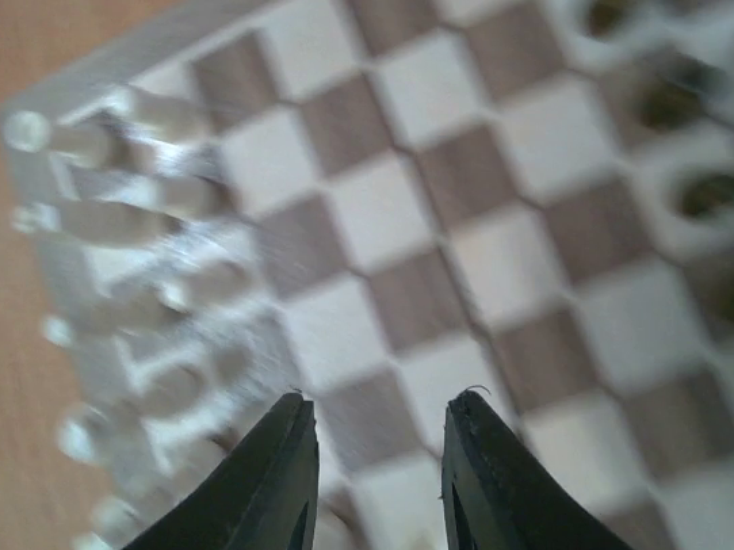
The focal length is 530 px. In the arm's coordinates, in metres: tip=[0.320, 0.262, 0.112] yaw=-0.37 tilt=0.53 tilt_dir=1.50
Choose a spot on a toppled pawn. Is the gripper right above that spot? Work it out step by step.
Toppled pawn: pixel (91, 145)
Spot straight below the gripper: (420, 352)
Offset right in the image ≈ -0.114 m
Offset up in the image ≈ 0.068 m
Image right, in the arm's axes = (cos(yaw), sin(yaw)) = (cos(-0.37), sin(-0.37)) = (0.932, -0.362)
Image up, in the arm's axes = (-sin(yaw), cos(yaw)) = (0.362, 0.932)
Move = offset right × image right + offset up × image up = -0.114 × (0.932, -0.362) + 0.068 × (0.362, 0.932) = (-0.082, 0.105) m
Target = tip + move = (0.320, 0.262) + (-0.082, 0.105) = (0.238, 0.367) m
Length of the move = √((-0.082)² + 0.105²) = 0.133 m
Lined up (within 0.02 m)? 0.133 ≥ 0.02, so no
